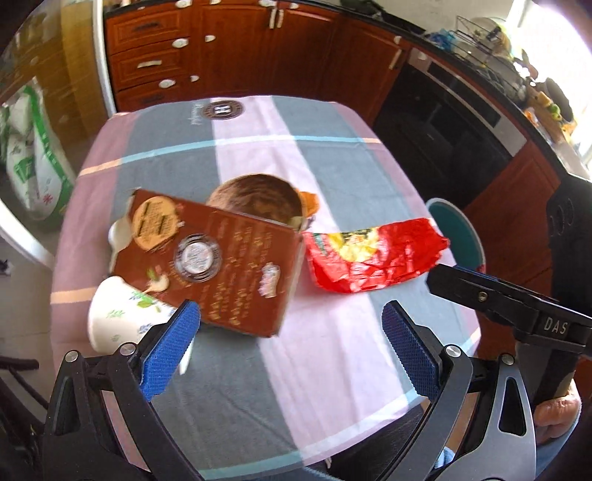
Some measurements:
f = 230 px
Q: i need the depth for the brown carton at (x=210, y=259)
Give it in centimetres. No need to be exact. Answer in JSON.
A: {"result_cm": 19}
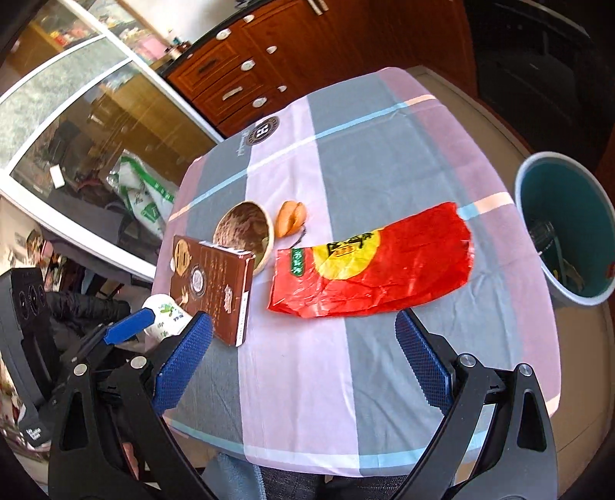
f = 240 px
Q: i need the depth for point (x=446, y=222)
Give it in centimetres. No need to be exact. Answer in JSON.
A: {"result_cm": 17}
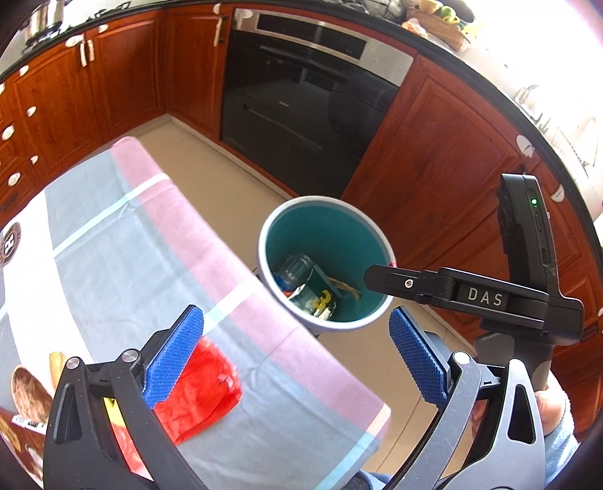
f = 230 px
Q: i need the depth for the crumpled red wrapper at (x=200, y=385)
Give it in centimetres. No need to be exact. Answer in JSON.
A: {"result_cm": 15}
